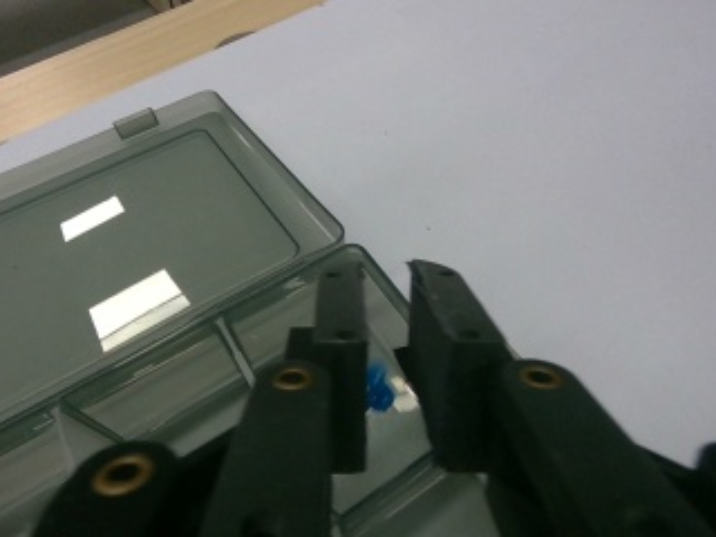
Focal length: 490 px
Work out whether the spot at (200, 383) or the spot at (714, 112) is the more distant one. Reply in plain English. Given the spot at (200, 383) and the spot at (714, 112), the farther one from the lens is the spot at (714, 112).
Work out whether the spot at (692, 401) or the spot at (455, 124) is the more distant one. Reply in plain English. Given the spot at (692, 401) and the spot at (455, 124), the farther one from the lens is the spot at (455, 124).
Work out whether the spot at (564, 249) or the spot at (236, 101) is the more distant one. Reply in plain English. Given the spot at (564, 249) and the spot at (236, 101), the farther one from the lens is the spot at (236, 101).
